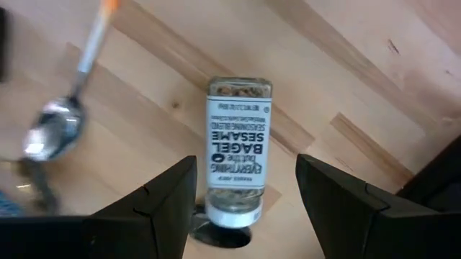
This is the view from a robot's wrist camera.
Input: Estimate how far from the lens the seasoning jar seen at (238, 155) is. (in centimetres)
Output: approx. 15.9 centimetres
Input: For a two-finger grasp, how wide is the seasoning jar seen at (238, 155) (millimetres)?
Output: approx. 41 millimetres
